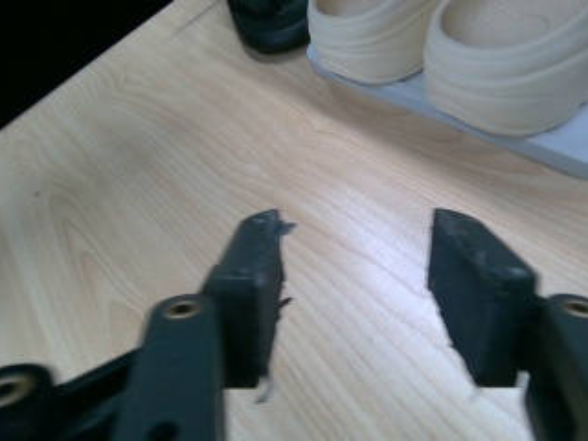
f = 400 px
How big is the depth gap between point x=269, y=118 and point x=452, y=140?
=> about 2.9 inches
Compare point x=486, y=135 with point x=250, y=225: which one is closer to the camera?
=> point x=250, y=225
Estimate the distance from the camera to point x=56, y=342.
=> about 10.4 inches
Which one's nearer, point x=460, y=261 or point x=337, y=116?
=> point x=460, y=261
For the log: distance between point x=56, y=342 and point x=452, y=140?
=> about 11.0 inches
